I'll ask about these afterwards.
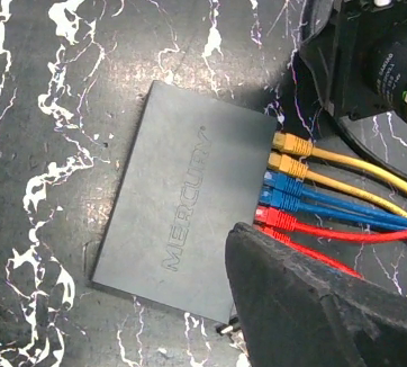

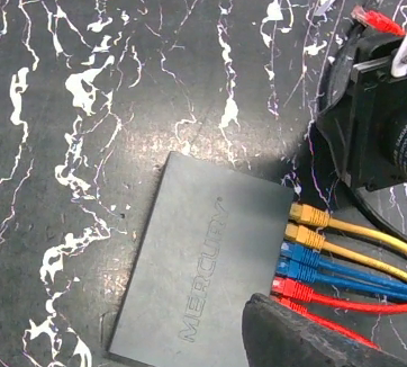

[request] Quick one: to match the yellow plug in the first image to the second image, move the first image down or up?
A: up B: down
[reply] B: down
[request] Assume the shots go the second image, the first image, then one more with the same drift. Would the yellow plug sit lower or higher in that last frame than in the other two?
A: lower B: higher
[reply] B: higher
